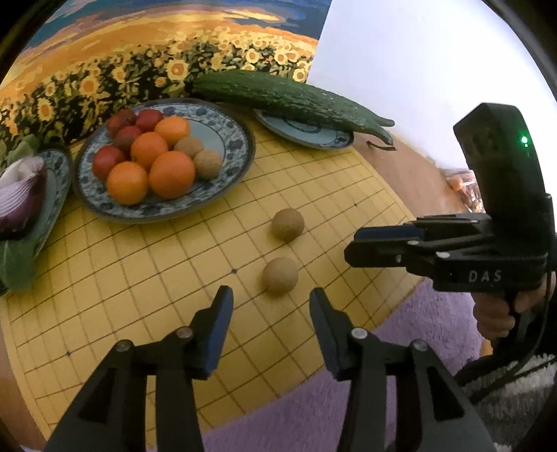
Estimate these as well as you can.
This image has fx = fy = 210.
<question>Which is the far one, the surface at [104, 287] or the surface at [206, 334]?</question>
<answer>the surface at [104, 287]</answer>
<question>If I'm looking through this camera, how far away is the surface at [267, 384], in mm?</question>
<answer>roughly 112 millimeters</answer>
<question>i need the depth for the surface at [240, 134]
Measure in mm.</question>
<answer>roughly 195 millimeters</answer>
<question>depth from camera for the surface at [121, 124]
Measure in mm.</question>
<answer>roughly 146 millimeters</answer>
<question>Any idea how far the surface at [240, 134] is from the surface at [336, 400], in mm?</question>
<answer>roughly 242 millimeters</answer>
<question>Estimate the camera's range to the surface at [165, 323]. Measure in mm.</question>
<answer>roughly 115 millimeters</answer>
<question>Quick one: depth of the surface at [336, 400], in mm?</question>
<answer>roughly 107 millimeters</answer>
